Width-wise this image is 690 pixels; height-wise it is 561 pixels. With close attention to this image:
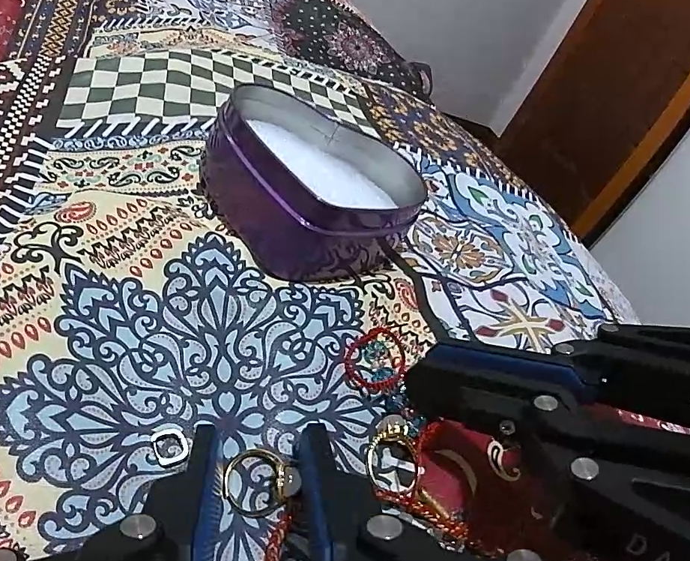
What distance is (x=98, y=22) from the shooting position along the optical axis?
1.372 feet

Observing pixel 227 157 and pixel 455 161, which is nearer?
pixel 227 157

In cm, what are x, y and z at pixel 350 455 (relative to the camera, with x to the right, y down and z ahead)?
(0.3, 5.1, 12.8)

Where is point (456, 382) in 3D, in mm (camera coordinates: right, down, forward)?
(35, 30, 137)

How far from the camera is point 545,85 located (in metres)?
1.898

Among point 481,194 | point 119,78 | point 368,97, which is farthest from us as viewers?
point 368,97

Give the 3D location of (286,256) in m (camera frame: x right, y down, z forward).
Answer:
(-0.020, -0.008, 0.160)

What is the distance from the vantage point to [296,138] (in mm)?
219

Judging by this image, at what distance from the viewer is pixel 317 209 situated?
15.0 cm

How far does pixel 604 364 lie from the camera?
13.9 centimetres

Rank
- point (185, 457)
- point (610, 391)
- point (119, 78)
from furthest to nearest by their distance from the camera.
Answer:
point (119, 78)
point (610, 391)
point (185, 457)

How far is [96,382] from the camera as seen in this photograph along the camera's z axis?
115 mm

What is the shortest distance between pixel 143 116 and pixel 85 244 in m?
0.103

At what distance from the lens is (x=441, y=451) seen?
0.142 m

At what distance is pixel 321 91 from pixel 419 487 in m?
0.279

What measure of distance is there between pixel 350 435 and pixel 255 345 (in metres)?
0.041

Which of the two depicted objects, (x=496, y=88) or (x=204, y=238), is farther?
(x=496, y=88)

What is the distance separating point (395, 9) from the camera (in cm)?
154.3

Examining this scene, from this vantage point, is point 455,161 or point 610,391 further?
point 455,161

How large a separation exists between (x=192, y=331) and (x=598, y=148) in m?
1.939

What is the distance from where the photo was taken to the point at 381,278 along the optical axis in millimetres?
190

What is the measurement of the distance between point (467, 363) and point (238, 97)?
146 mm

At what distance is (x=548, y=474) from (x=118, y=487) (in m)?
0.108
